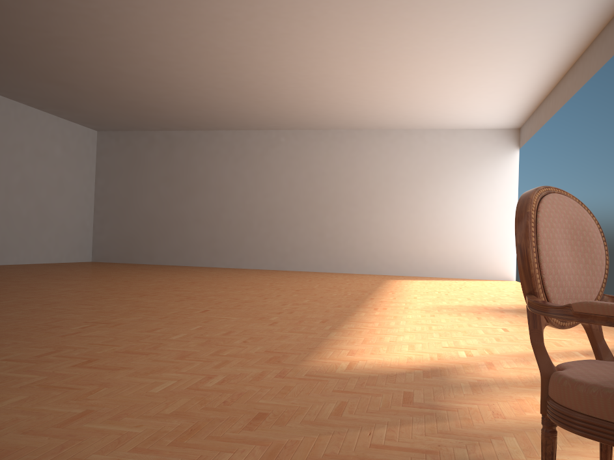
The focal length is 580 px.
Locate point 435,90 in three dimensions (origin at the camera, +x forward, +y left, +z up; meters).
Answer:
(11.91, -2.63, 2.86)

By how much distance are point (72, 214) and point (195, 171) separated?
3.69 metres

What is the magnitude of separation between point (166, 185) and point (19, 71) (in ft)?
20.1

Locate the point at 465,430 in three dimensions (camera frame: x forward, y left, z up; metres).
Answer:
(2.36, -0.64, -0.82)

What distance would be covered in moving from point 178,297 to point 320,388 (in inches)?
187

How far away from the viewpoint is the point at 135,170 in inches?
682

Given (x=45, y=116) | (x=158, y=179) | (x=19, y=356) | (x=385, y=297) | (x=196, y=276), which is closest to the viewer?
(x=19, y=356)

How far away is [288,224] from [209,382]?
13.4m

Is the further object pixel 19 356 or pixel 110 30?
pixel 110 30

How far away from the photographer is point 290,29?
8.78m

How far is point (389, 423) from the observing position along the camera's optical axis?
2402mm

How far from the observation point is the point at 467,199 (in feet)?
50.7

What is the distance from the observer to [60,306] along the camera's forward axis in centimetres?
596

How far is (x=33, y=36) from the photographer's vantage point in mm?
9403

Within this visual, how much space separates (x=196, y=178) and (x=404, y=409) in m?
14.9

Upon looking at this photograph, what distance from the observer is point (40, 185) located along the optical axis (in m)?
15.0

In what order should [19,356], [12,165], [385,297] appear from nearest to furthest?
[19,356] < [385,297] < [12,165]

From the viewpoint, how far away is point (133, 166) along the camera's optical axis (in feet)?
56.8

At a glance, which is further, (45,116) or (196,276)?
(45,116)

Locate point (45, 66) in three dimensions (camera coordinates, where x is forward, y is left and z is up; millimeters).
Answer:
(11031, 5020, 3155)

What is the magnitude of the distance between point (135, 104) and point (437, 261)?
8.74m

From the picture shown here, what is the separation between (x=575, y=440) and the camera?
2.28m
